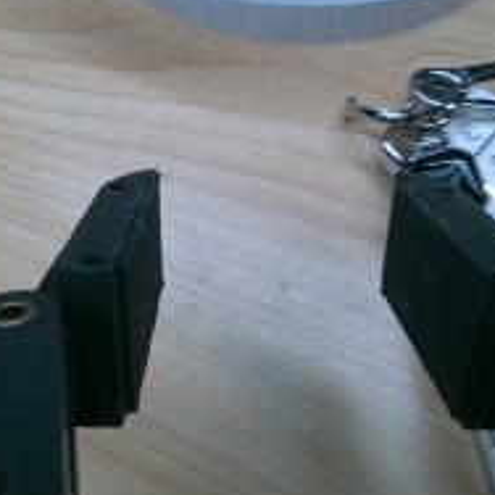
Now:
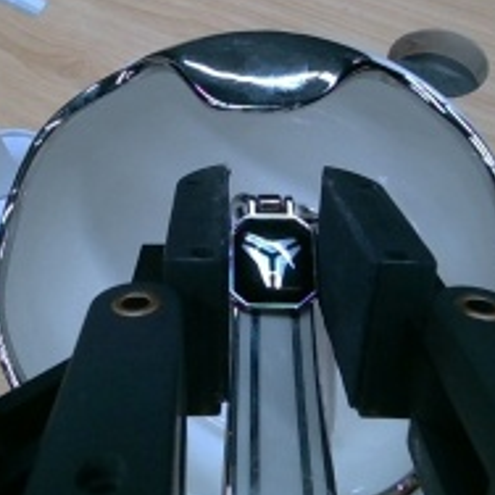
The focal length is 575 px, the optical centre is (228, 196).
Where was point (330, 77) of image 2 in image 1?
out of view
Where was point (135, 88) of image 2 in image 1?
out of view
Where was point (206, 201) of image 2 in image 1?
on the gripper
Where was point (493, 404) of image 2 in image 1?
on the gripper
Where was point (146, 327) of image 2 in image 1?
on the gripper
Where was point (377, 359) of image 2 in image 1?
on the gripper
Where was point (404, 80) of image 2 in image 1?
out of view
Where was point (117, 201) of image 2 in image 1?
out of view
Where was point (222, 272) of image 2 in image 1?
on the gripper
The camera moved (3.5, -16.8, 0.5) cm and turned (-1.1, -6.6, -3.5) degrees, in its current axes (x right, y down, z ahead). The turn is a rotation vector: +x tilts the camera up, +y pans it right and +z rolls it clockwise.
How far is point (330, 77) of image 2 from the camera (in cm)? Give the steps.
In image 1: out of view, so can't triangulate
Estimated depth ~ 13.3 cm
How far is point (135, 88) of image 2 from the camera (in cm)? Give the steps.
In image 1: out of view, so can't triangulate
Estimated depth ~ 15.4 cm
